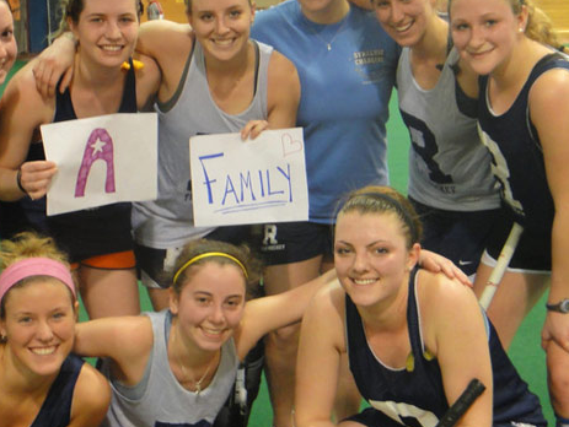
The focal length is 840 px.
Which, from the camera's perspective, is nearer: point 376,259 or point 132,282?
point 376,259

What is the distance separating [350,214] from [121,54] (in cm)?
98

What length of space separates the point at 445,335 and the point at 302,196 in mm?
862

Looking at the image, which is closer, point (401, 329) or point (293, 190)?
point (401, 329)

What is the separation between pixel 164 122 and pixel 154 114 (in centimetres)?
13

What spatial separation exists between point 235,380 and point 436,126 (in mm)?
1134

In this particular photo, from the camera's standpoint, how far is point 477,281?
2959 millimetres

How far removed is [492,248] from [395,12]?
2.91ft

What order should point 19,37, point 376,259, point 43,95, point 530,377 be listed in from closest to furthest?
point 376,259 < point 43,95 < point 530,377 < point 19,37

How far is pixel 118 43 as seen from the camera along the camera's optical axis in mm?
2751

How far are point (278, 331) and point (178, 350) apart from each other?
60 cm

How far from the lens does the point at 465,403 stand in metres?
2.28

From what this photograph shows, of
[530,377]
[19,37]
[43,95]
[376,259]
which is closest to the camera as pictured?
[376,259]

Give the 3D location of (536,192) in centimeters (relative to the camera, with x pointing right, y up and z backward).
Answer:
(79, 7, -263)

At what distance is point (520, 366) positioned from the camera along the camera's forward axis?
12.3ft

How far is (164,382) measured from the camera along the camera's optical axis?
2586mm

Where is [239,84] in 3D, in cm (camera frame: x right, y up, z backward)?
(-16, 46, -295)

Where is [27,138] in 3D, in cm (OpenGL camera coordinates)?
(-88, 26, -282)

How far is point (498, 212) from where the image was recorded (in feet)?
9.96

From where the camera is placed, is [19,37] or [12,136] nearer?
[12,136]

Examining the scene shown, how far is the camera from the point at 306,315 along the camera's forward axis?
2.53 metres

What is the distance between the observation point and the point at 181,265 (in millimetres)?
2618

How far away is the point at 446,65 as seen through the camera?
2.90 meters
